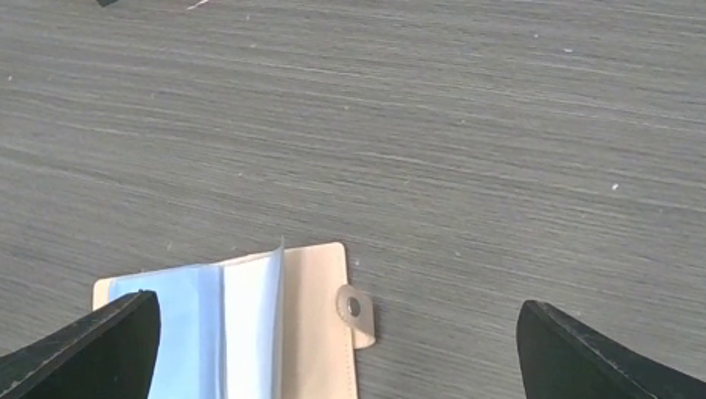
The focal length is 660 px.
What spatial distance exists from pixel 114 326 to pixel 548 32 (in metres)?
0.346

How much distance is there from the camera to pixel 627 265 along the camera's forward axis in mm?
338

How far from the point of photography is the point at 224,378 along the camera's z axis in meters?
0.355

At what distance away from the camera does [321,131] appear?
0.413 meters

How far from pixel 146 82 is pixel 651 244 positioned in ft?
1.114

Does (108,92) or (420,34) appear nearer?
(420,34)

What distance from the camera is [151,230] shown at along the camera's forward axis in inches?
16.30

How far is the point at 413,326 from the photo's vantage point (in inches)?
13.81

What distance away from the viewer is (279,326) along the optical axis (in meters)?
0.343

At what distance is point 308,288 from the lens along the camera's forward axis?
0.371 meters

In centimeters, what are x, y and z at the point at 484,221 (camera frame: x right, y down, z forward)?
(7.3, 1.3, 36.5)

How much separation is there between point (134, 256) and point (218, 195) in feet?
0.213

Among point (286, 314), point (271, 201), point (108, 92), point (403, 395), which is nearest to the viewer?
point (403, 395)

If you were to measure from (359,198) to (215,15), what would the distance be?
0.185 metres

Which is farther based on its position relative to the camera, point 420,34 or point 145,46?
point 145,46

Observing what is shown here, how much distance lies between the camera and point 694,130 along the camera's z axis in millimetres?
358

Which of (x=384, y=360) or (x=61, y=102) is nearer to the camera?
(x=384, y=360)

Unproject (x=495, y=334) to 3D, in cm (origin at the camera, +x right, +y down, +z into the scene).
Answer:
(7.4, 7.0, 33.9)

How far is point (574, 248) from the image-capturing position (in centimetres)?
34.7

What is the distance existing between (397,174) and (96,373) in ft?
0.942

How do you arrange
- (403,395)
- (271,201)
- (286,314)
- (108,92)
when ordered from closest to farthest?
(403,395)
(286,314)
(271,201)
(108,92)

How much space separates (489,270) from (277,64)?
19.8 centimetres

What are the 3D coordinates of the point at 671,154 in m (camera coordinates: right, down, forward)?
(0.171, -0.024, 0.356)
